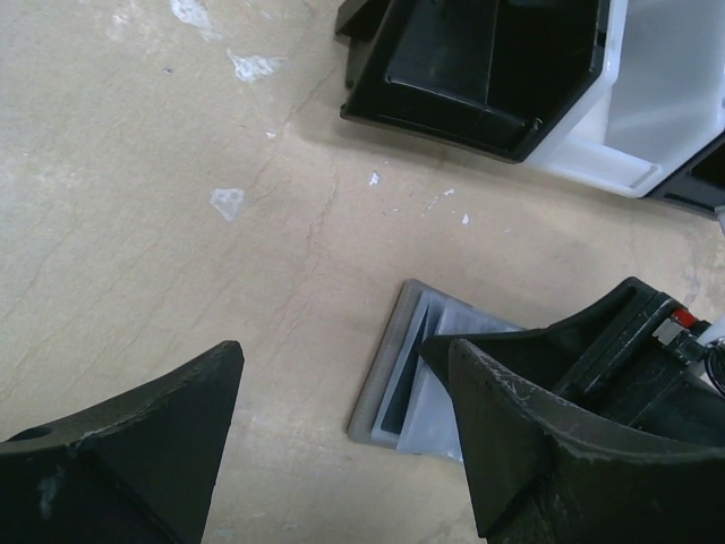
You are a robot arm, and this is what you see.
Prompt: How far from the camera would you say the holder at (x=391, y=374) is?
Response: Approx. 266 mm.

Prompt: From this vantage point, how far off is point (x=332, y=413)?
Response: Approx. 261 mm.

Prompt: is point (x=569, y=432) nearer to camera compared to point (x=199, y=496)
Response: Yes.

